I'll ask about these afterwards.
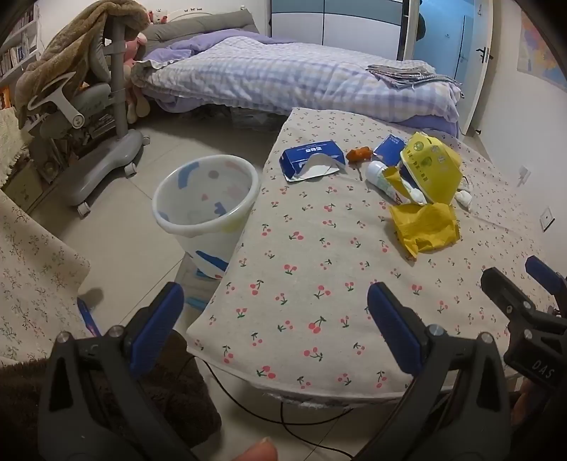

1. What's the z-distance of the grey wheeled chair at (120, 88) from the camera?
about 0.752 meters
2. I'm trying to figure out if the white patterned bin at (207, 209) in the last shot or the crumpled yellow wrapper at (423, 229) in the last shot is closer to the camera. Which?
the crumpled yellow wrapper
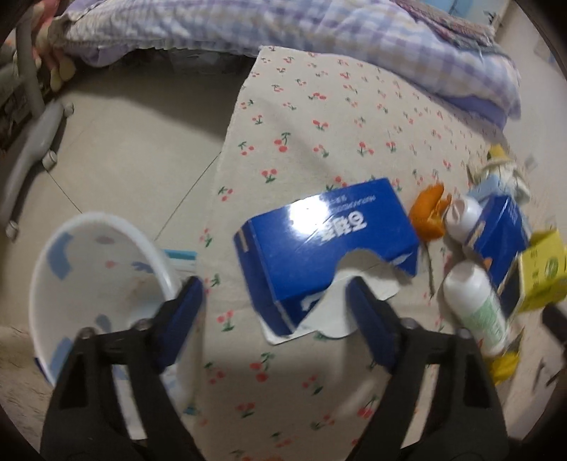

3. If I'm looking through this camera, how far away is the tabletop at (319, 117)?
about 0.173 meters
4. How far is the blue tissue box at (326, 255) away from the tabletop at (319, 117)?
about 0.128 meters
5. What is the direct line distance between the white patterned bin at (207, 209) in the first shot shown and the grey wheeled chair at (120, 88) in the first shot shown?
about 0.967 meters
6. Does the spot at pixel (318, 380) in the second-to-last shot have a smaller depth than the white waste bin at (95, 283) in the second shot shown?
yes
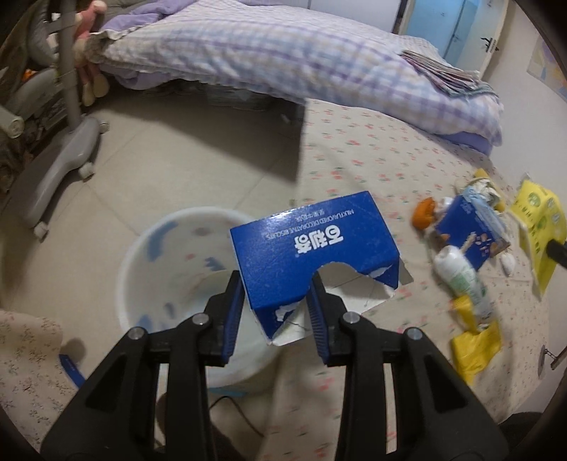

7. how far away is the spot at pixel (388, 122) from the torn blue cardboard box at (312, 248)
about 0.364 meters
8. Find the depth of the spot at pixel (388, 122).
about 0.342 meters
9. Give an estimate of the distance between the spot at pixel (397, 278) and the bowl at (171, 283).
about 0.288 meters
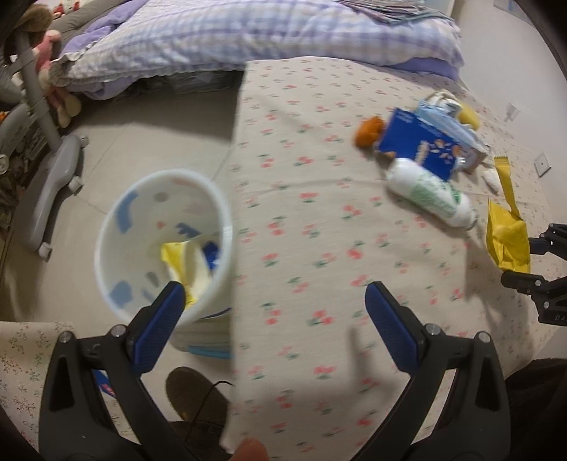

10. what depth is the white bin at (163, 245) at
about 0.313 meters
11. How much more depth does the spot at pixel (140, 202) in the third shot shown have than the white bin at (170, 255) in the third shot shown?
about 0.318 meters
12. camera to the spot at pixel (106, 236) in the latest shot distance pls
about 0.217 meters
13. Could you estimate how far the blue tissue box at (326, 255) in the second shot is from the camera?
about 0.107 meters
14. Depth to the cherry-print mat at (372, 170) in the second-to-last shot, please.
about 0.270 meters
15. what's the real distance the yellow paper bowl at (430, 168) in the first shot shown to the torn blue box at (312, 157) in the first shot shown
about 0.188 meters
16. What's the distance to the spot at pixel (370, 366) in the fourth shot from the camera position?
about 0.138 meters
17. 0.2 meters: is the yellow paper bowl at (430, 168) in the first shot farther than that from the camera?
yes
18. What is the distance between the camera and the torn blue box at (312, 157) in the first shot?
about 0.336 meters
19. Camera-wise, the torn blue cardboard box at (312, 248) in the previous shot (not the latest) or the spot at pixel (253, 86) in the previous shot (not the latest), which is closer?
the torn blue cardboard box at (312, 248) in the previous shot (not the latest)
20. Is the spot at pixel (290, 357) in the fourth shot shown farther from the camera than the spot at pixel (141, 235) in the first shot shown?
no
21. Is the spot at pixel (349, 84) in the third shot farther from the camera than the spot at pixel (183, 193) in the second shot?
no
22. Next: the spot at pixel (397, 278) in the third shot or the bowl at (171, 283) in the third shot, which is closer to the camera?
the spot at pixel (397, 278) in the third shot
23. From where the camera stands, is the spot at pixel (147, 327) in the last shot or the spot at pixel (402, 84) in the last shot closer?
the spot at pixel (147, 327) in the last shot
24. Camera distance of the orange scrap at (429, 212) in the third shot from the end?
about 0.129 meters
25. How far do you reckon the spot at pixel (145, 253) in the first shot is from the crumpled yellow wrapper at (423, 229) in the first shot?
about 0.722 meters
